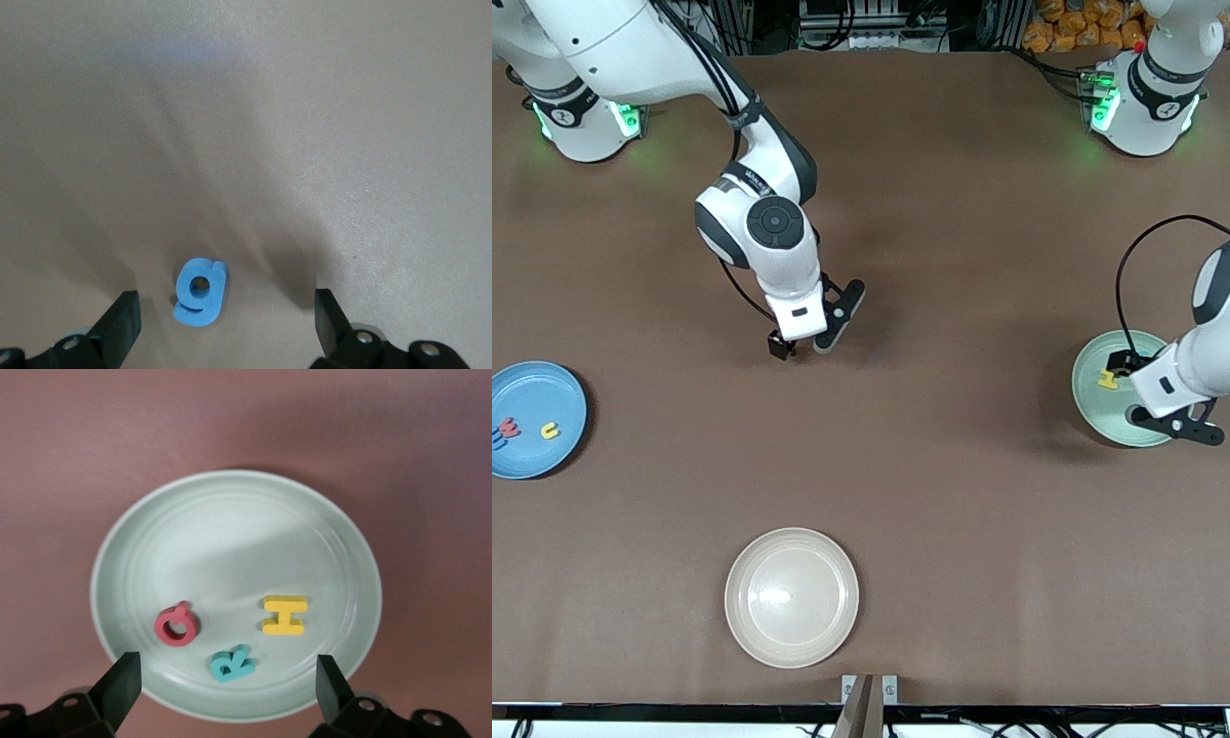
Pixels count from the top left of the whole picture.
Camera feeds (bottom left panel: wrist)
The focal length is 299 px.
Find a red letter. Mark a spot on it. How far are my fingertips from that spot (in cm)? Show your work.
Where the fingertips would meet: pixel (229, 669), depth ~ 16.4 cm
Red letter: pixel (178, 625), depth ~ 23.6 cm
Ahead = object depth - fingertip depth = 23.6 - 16.4 = 7.2 cm
Right of the fingertips ~ -4.6 cm
Down from the fingertips ~ -0.8 cm
Total distance = sqrt(ahead**2 + right**2 + down**2) = sqrt(7.2**2 + (-4.6)**2 + (-0.8)**2) = 8.6 cm
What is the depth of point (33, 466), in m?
0.195
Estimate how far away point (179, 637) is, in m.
0.235
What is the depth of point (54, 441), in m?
0.190
